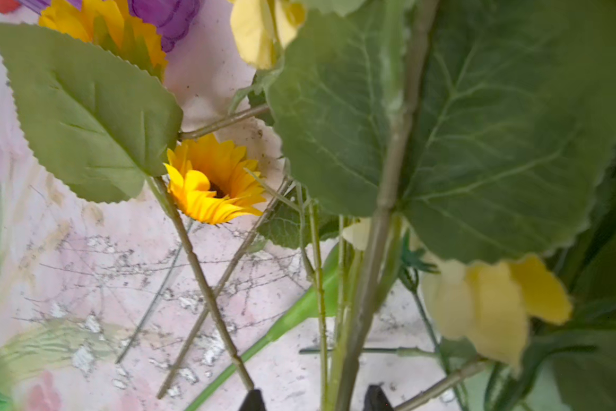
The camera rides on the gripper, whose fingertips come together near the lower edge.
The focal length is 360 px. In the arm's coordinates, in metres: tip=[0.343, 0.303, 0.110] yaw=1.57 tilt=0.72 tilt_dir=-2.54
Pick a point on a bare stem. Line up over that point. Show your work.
Bare stem: pixel (244, 248)
Spot straight below the gripper: (393, 335)
Offset right in the picture ~ -0.091 m
Offset up in the picture ~ 0.040 m
Picture right, in the arm's axes = (cos(yaw), sin(yaw)) = (cos(1.57), sin(1.57)) = (0.001, 1.000)
Picture up, in the arm's axes = (-sin(yaw), cos(yaw)) = (-1.000, 0.001)
Move = offset right * picture right + offset up * picture up = -0.091 * (0.001, 1.000) + 0.040 * (-1.000, 0.001) = (-0.040, -0.091) m
Goal = tip + move = (0.343, 0.303) + (-0.040, -0.091) = (0.303, 0.212) m
Distance to move = sqrt((-0.040)**2 + (-0.091)**2) = 0.099 m
Lined up already (within 0.02 m)? 0.099 >= 0.02, so no
